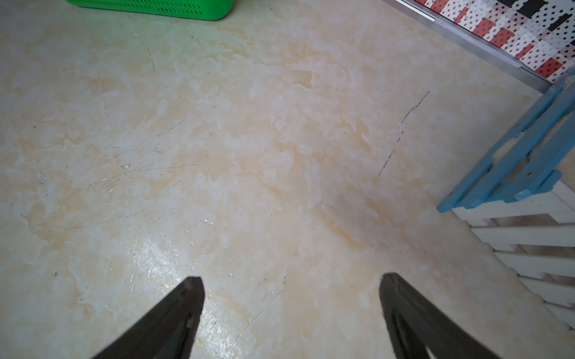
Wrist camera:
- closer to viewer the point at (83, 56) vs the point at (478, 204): the point at (478, 204)
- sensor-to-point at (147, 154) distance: 0.285 m
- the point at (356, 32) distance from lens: 0.337 m
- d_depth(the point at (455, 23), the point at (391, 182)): 0.078 m
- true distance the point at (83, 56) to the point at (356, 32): 0.460 m
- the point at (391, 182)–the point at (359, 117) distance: 0.097 m
